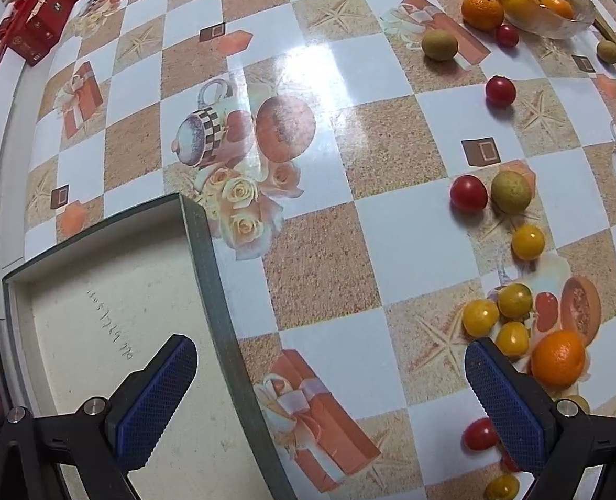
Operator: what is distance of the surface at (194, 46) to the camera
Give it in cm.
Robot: 23.8 cm
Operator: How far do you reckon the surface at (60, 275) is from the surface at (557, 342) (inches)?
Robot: 14.6 in
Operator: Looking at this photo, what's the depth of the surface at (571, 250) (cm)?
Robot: 17.0 cm
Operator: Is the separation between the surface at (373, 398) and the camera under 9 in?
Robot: Yep
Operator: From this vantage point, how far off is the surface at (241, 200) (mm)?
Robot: 209 mm
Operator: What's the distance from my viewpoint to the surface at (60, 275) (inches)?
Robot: 8.6 in
